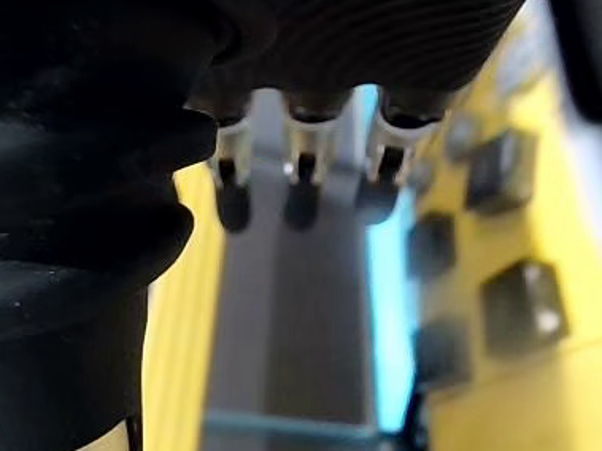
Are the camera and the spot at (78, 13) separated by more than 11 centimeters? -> No.
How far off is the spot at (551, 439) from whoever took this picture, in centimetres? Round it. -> 56 centimeters, roughly.
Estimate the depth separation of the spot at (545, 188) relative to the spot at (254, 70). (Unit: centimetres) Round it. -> That's about 58 centimeters.
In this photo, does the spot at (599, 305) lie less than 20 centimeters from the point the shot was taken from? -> No.
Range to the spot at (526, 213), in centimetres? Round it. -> Roughly 70 centimeters from the viewpoint.
